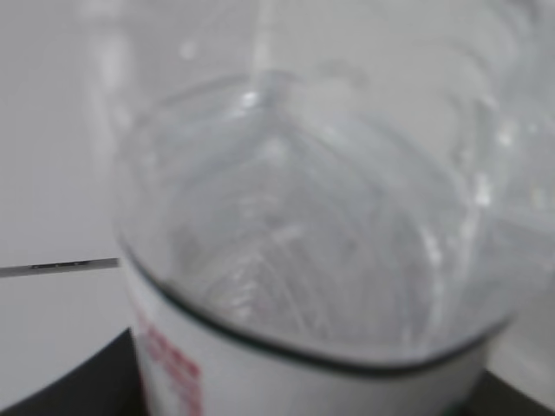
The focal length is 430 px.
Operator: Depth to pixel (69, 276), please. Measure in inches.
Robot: 13.1 in.
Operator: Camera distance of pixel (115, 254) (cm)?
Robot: 34.2 cm.
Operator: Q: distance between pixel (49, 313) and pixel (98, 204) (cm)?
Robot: 9.0 cm.
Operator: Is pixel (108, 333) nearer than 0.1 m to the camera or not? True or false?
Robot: False.
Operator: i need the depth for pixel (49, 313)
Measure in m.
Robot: 0.329 m.
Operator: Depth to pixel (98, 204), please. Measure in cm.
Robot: 33.5 cm.
